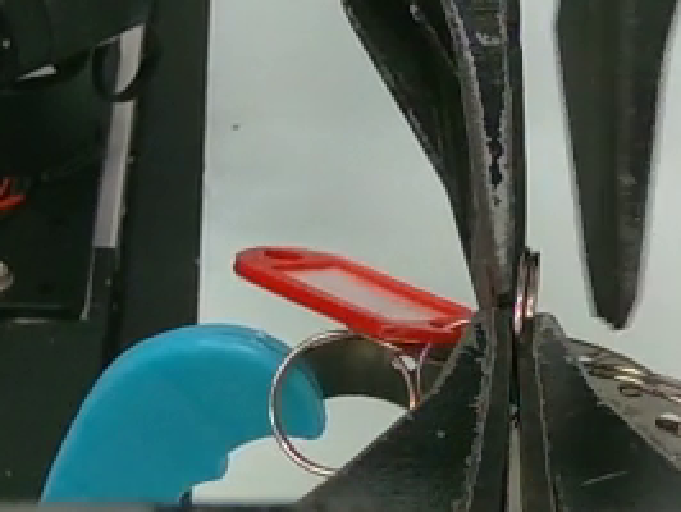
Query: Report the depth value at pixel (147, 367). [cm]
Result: 17.6 centimeters
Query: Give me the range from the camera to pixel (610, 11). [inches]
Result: 5.5 inches
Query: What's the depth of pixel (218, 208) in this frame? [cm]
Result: 51.6 centimeters
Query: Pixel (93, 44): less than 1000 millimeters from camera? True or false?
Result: True
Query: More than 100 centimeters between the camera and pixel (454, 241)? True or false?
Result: False
